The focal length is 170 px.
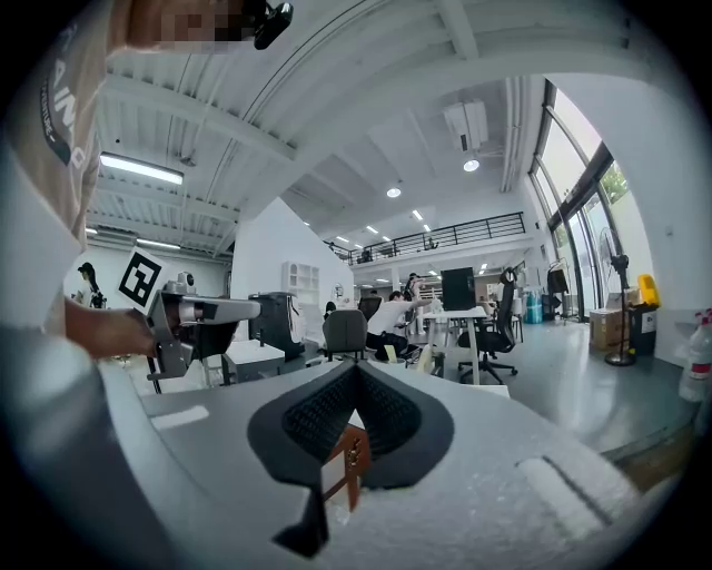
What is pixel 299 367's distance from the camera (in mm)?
2016

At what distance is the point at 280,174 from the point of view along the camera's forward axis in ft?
5.466

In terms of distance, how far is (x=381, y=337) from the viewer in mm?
1902

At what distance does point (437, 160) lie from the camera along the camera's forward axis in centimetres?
454.8

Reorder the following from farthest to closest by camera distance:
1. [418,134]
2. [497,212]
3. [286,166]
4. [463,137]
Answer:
[497,212] > [418,134] > [463,137] > [286,166]

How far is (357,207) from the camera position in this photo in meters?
7.449

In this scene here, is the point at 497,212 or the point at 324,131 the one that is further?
the point at 497,212

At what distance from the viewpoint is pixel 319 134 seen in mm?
1270

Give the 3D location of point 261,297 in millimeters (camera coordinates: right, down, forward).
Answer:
(-1348, 280, 2175)

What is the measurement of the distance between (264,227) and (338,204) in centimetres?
465.6

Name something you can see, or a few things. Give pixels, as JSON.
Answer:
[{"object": "cabinet", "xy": [348, 462]}]

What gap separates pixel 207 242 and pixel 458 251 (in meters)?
7.425

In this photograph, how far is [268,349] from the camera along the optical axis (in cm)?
131.1

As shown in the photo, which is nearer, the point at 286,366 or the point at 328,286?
the point at 286,366

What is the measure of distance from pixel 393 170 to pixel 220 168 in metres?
5.355

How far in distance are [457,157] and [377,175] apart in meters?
2.818

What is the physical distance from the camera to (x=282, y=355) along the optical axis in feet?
3.904

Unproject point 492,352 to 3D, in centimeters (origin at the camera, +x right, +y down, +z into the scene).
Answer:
(133.3, 73.6, 131.3)
